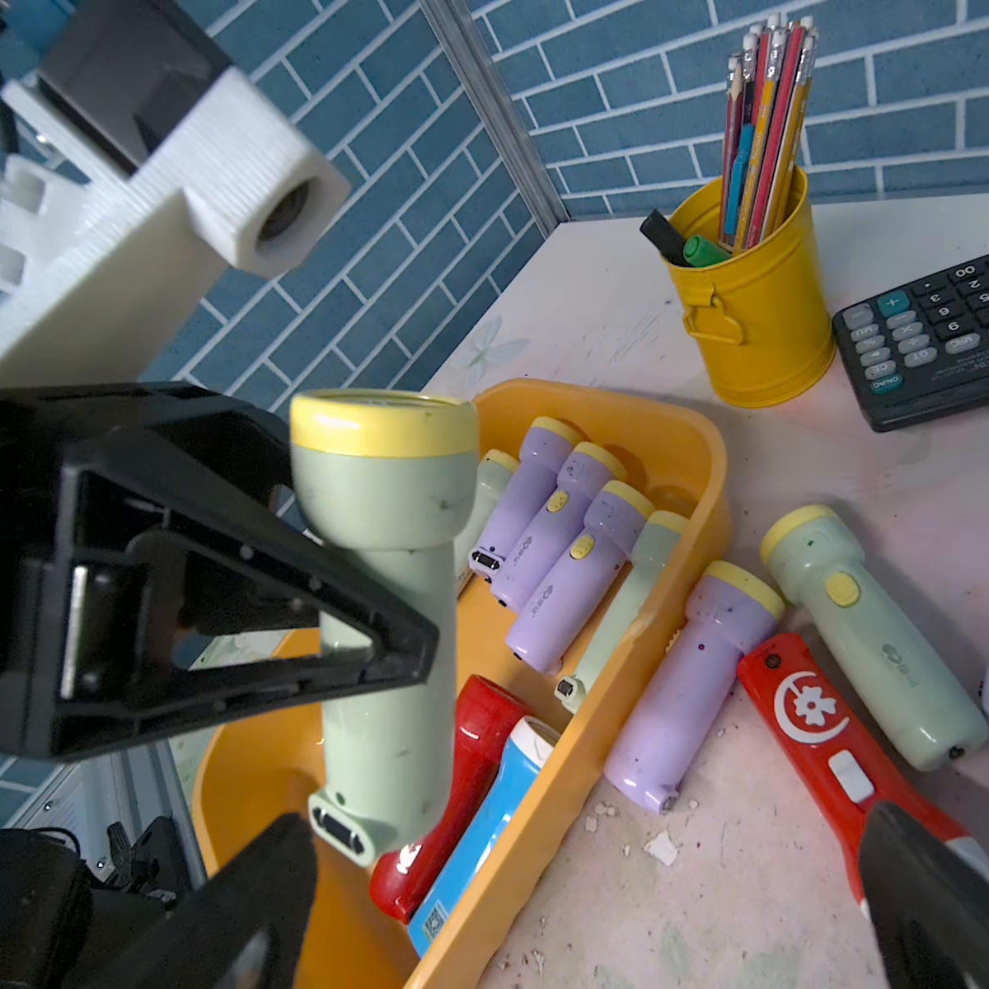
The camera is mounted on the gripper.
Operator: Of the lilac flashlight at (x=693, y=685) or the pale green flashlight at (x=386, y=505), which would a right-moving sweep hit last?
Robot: The lilac flashlight
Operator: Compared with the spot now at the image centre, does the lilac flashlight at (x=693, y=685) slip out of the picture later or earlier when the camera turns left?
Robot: Earlier
